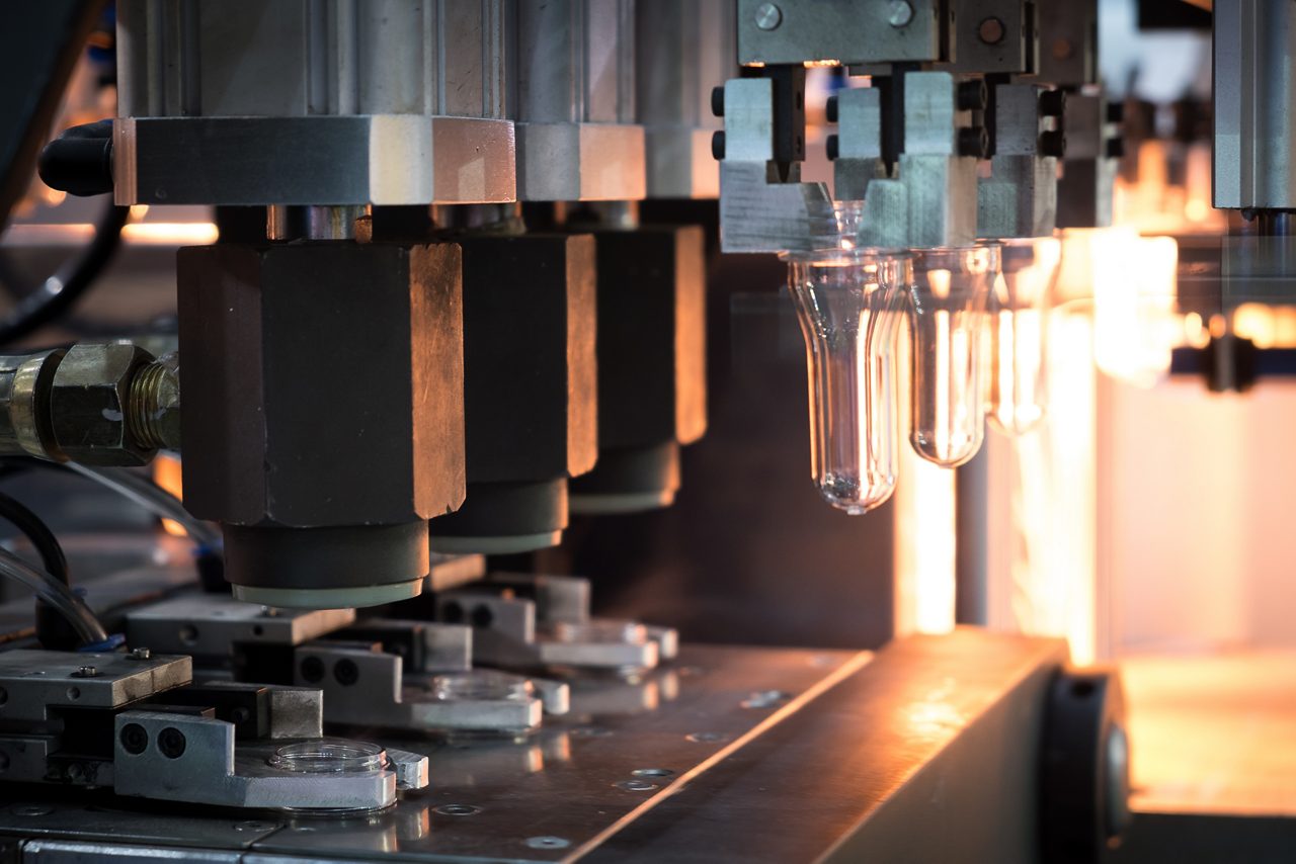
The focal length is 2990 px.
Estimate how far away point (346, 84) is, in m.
0.972
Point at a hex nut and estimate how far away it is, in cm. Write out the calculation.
Location: (97, 403)
Edges: (96, 464), (97, 342)
Apparent span = sqrt((97 - 96)**2 + (464 - 342)**2) = 122 px
Real span ~ 4.2 cm
Distance = focal length * real span / apparent span = 2990 * 4.2 / 122 = 102.9 cm
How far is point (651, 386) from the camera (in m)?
1.271
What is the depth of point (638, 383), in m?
1.268
